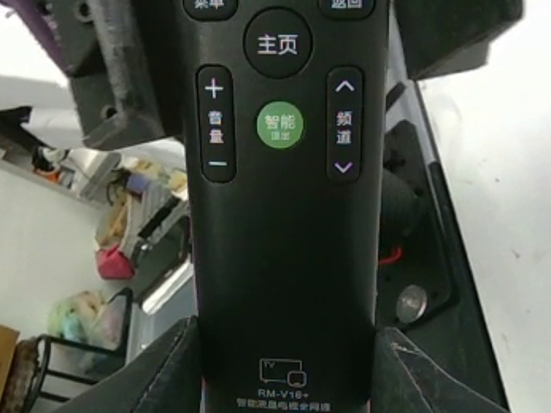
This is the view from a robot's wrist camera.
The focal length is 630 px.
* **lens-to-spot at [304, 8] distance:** 11.4 cm.
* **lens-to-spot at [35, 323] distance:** 237.0 cm.
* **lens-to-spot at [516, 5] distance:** 12.4 cm.
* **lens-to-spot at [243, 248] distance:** 12.9 cm.
